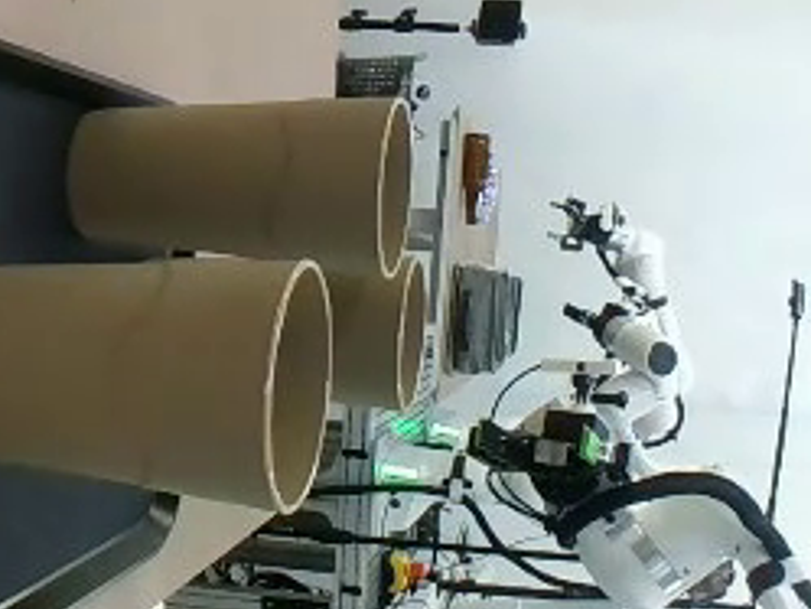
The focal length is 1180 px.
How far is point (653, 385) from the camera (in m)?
2.251
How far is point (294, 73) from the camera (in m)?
0.940
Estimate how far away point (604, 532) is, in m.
1.119
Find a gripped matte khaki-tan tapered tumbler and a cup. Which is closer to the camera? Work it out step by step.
Gripped matte khaki-tan tapered tumbler: pixel (174, 376), depth ≈ 36.4 cm
Cup: pixel (376, 311), depth ≈ 60.4 cm
Compare the depths: 36.4 < 60.4
Answer: gripped matte khaki-tan tapered tumbler
